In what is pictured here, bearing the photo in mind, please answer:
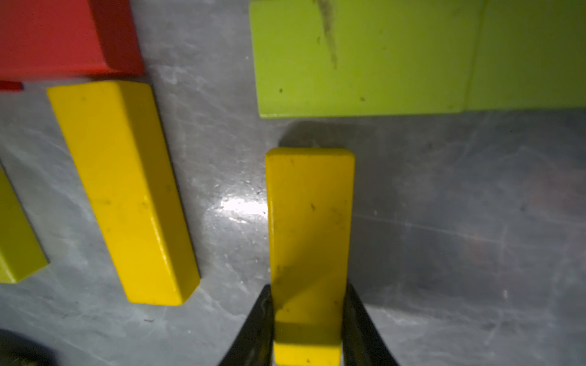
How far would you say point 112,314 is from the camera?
0.417 feet

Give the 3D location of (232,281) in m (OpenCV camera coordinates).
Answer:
(-0.035, 0.050, 0.106)

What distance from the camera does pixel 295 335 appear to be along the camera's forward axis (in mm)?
85

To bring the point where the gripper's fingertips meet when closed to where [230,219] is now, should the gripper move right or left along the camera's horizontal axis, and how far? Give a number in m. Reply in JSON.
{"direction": "left", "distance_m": 0.033}

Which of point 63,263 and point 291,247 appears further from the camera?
point 63,263

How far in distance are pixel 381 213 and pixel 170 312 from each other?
129 millimetres

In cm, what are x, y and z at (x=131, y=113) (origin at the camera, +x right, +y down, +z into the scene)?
(-6.0, -2.1, 7.2)

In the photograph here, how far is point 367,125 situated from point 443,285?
7.5 centimetres

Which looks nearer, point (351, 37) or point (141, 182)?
point (351, 37)

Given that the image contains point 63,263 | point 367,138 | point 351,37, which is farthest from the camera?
point 63,263

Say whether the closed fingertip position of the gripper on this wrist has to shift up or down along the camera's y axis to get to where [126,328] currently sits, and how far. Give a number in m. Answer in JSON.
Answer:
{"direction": "down", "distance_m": 0.038}

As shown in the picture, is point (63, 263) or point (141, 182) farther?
point (63, 263)

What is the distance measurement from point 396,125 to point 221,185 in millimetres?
74

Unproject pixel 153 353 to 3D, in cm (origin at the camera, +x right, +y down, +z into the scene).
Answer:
(-9.6, 10.6, 13.3)

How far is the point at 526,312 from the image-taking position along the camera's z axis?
8.9 centimetres

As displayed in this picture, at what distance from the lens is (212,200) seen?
0.093 metres

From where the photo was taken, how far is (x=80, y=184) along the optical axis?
0.101 meters

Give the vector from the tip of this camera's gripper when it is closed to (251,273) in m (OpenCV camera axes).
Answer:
(-0.025, -0.006, 0.007)

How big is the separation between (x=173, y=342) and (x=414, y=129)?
0.172m

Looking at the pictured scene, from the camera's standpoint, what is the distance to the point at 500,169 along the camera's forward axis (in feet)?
0.241

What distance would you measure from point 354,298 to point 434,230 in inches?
1.61

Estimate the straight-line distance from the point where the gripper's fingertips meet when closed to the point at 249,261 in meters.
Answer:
0.029

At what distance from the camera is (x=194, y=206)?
0.095m

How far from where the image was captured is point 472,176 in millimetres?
75

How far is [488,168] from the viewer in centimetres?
7.4

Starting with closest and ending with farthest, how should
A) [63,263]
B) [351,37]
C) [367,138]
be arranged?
[351,37]
[367,138]
[63,263]

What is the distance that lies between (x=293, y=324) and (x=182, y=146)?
0.274 ft
